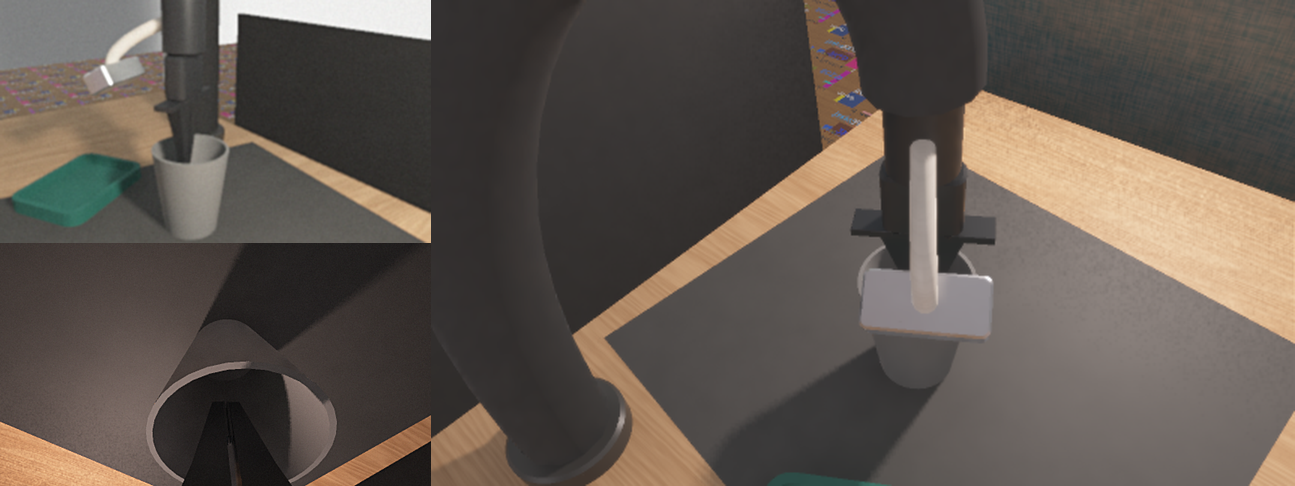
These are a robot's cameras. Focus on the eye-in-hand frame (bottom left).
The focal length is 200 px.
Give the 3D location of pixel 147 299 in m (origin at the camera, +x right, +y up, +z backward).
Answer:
(-0.056, 0.052, -0.159)

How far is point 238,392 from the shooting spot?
17.9 centimetres

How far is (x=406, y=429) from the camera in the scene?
0.234m

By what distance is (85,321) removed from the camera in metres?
0.166

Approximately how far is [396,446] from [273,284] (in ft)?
0.810

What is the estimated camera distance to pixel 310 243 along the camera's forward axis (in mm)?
145

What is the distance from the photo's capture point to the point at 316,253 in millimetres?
148

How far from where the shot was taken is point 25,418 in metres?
0.217

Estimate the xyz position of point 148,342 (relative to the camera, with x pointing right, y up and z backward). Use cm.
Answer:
(-6.1, 1.9, -17.7)

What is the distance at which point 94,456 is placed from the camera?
25.1cm

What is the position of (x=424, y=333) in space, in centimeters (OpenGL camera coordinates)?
(17.4, 2.6, -17.9)

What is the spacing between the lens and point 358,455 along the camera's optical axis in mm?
255

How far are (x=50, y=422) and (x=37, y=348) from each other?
3.86 inches

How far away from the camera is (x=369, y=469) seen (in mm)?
268
